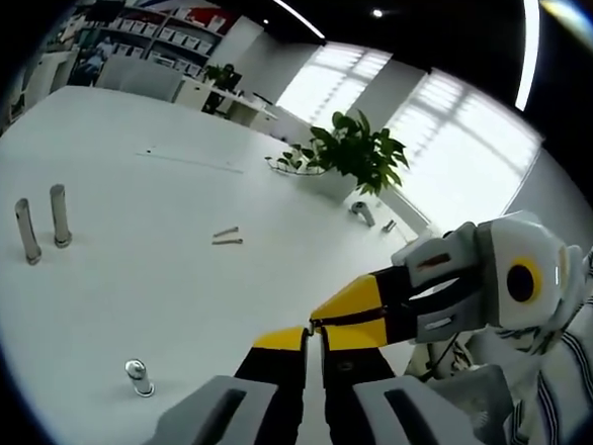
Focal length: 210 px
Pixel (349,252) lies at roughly 52.4 centimetres from the camera.
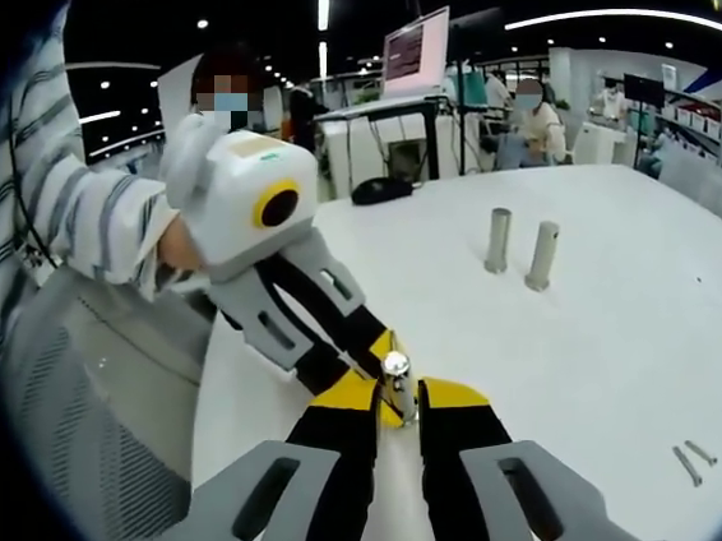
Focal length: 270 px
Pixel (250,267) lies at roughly 14.9 centimetres from the camera.
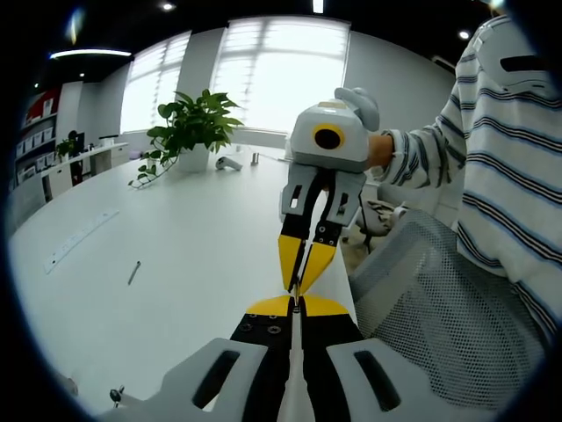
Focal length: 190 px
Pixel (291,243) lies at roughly 16.1 centimetres from the camera.
